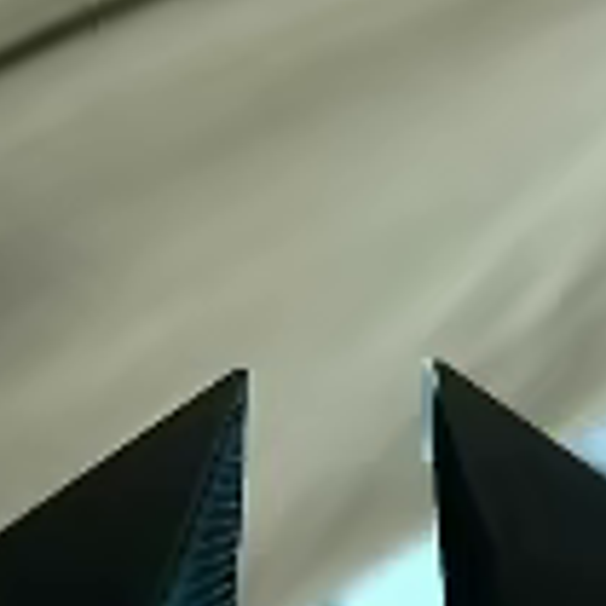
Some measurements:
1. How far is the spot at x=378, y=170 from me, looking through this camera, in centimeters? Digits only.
28.4
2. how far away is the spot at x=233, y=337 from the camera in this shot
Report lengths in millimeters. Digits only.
284
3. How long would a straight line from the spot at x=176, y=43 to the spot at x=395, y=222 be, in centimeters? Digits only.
7.6
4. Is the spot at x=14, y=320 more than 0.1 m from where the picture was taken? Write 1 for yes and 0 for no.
1
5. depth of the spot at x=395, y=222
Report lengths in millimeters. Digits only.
295
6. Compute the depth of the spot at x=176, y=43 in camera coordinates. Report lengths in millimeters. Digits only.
238
